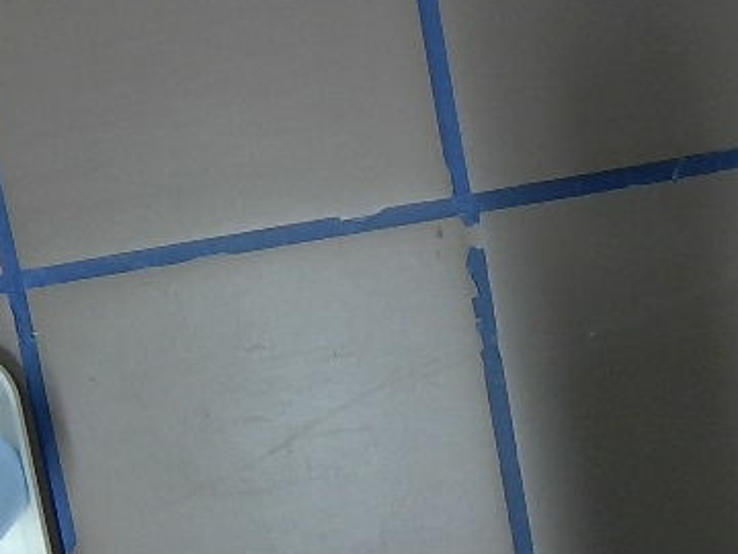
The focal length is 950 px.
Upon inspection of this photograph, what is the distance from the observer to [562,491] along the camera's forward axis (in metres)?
0.485

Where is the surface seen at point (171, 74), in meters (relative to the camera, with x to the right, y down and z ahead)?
(-0.100, -0.102, 0.478)

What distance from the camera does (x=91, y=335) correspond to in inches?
19.76

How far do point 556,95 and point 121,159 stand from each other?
22.1 cm

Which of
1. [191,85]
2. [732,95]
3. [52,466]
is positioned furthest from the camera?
[52,466]

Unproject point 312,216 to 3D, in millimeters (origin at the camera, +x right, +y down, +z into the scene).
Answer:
(-28, -31, 480)

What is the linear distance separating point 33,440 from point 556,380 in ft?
0.911

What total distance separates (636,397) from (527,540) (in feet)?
0.305

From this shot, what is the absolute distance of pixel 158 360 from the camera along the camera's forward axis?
500mm

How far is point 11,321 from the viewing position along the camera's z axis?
506mm

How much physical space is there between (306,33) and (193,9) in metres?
0.058

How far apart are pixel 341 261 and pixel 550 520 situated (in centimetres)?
17.0

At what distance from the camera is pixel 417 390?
1.595 feet

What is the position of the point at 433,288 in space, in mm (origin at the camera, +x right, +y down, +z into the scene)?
(33, 6, 478)

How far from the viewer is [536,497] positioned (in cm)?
48.6

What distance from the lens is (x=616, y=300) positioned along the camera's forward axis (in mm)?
468

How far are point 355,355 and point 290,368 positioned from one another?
35 mm

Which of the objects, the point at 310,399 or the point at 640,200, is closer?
the point at 640,200

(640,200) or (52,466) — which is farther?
(52,466)

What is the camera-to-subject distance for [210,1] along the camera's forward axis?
1.544ft

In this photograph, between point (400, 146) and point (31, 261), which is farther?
point (31, 261)

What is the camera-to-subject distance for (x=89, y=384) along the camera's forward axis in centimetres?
50.6

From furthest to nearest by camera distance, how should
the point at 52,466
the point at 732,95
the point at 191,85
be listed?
the point at 52,466 → the point at 191,85 → the point at 732,95
